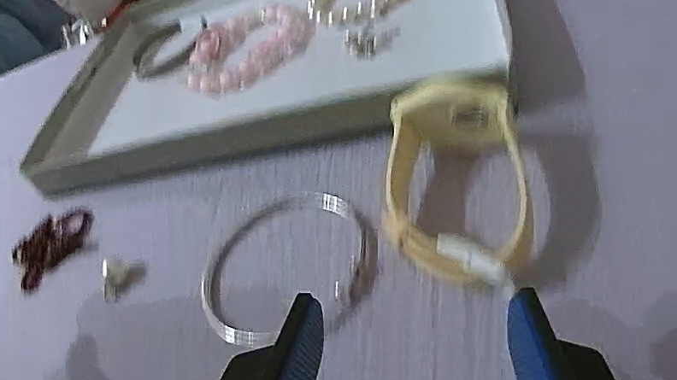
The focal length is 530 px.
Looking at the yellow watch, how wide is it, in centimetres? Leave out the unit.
5.6
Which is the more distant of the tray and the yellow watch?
tray
